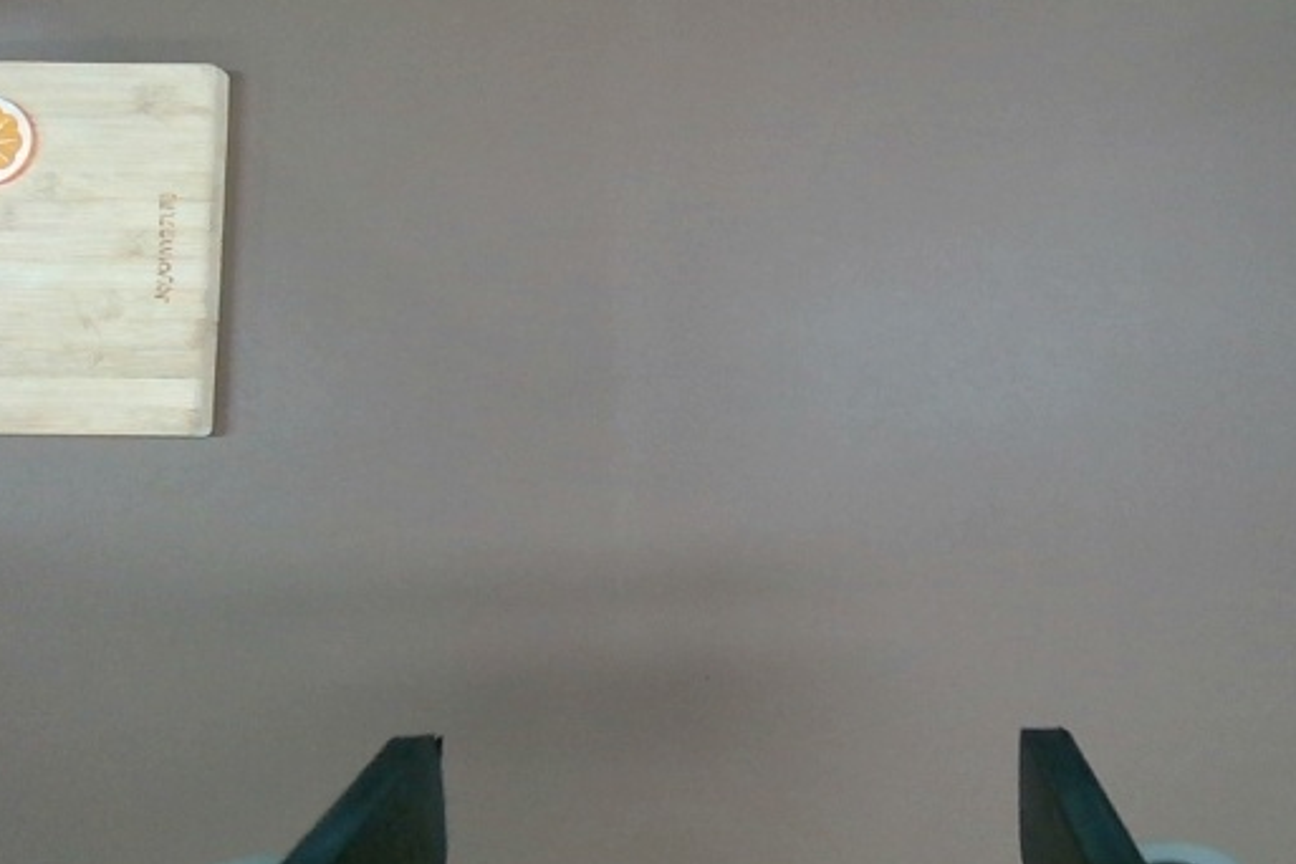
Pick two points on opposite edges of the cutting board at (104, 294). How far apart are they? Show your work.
Actual size ≈ 23.7 cm
Opposite edges: (104, 64), (104, 433)
Size in the image = 433 - 64 = 369 px
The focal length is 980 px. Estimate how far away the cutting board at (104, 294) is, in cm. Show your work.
Depth = focal length × actual size / size in the image = 980 × 23.7 / 369 = 62.9 cm
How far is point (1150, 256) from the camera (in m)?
0.616
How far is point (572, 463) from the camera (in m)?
0.615
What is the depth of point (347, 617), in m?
0.611
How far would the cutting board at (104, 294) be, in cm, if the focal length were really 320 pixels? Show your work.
Depth = focal length × actual size / size in the image = 320 × 23.7 / 369 = 20.6 cm
